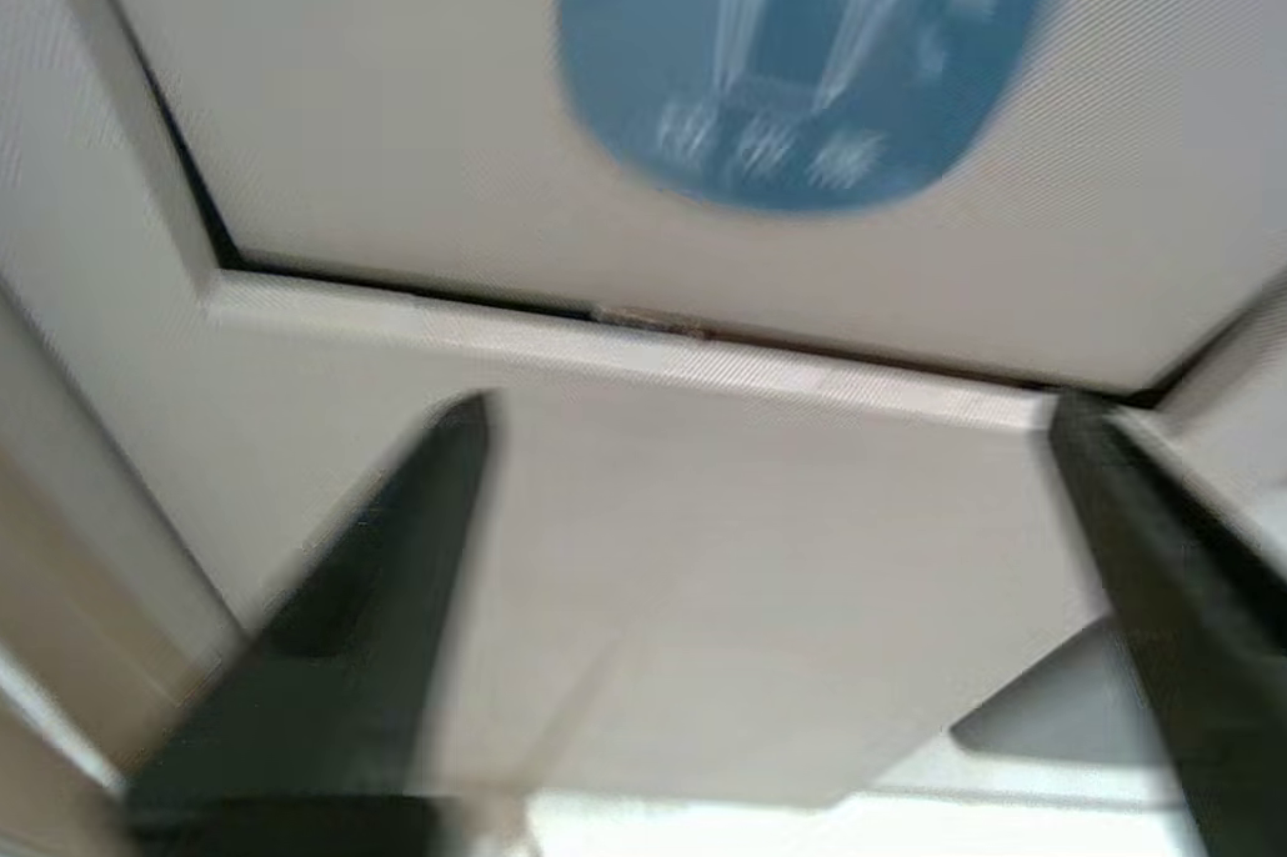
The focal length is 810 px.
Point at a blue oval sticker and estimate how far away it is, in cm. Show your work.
Position in the image: (777, 103)
Endpoints: (569, 101), (1000, 101)
Size in the image = 1000 - 569 = 431 px
Actual size ≈ 9.9 cm
Depth = focal length * actual size / size in the image = 810 * 9.9 / 431 = 18.6 cm
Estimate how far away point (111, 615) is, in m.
0.342
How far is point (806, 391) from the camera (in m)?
0.258
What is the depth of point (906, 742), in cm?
55.1
